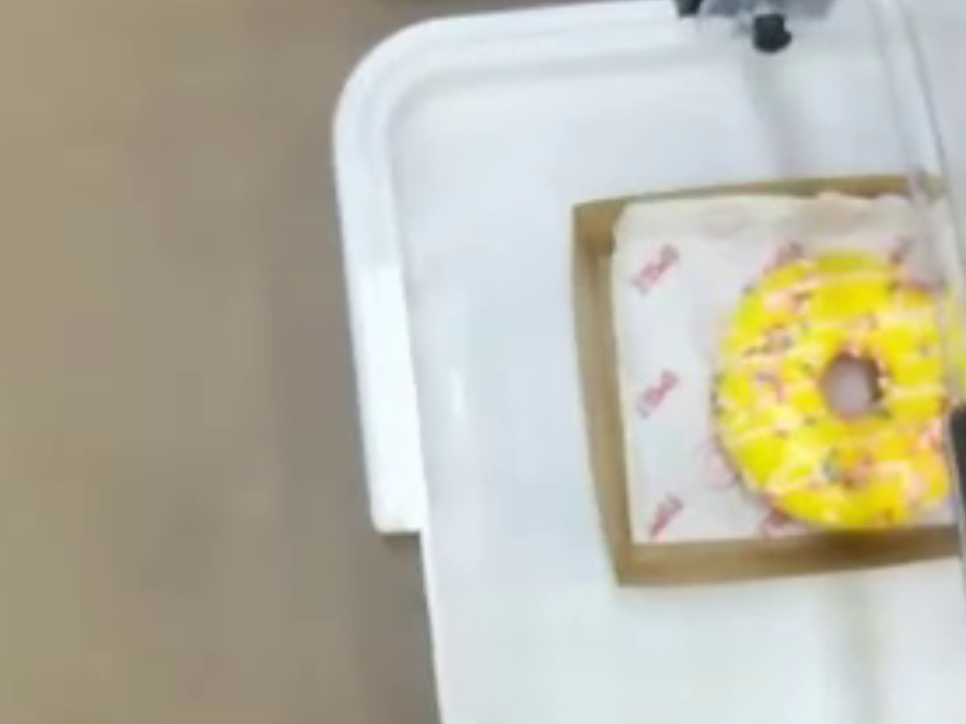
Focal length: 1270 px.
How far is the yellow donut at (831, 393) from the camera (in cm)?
43.3
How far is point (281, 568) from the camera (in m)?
0.45
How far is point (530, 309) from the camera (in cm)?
44.6
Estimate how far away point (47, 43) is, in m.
0.47
